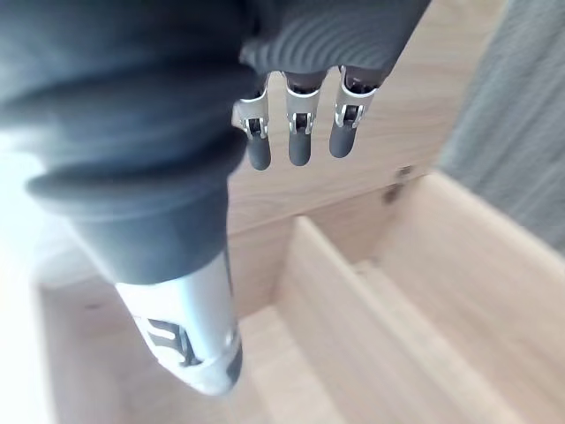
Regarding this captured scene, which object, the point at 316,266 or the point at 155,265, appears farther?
the point at 316,266

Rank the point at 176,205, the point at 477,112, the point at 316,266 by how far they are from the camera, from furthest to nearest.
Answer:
the point at 477,112, the point at 316,266, the point at 176,205

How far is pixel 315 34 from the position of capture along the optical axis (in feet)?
0.222

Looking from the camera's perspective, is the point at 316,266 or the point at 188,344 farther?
the point at 316,266

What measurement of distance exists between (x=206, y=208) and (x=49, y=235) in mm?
336

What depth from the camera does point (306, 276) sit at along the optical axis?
46.5cm

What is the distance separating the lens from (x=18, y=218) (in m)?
0.278

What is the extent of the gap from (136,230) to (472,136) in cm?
71.6

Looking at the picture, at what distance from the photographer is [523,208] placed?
0.540 meters

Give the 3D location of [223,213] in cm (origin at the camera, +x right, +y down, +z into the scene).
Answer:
(-1.5, -0.2, 7.7)

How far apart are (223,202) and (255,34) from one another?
4.2 centimetres

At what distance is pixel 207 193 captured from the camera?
0.065 meters

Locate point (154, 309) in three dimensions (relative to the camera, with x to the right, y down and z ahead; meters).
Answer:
(-0.038, 0.028, 0.085)

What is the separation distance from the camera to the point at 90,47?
41 millimetres

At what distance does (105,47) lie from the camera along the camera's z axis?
0.041 m

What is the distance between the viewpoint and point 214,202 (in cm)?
6.9

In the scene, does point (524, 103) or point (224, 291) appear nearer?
point (224, 291)

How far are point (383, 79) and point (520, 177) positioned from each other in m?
0.588

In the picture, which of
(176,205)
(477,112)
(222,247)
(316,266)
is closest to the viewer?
(176,205)

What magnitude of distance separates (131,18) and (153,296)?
0.229 ft

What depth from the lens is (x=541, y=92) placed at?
0.467 metres

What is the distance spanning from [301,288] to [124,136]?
467mm

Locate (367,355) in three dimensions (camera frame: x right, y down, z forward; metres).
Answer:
(0.131, 0.190, 0.378)
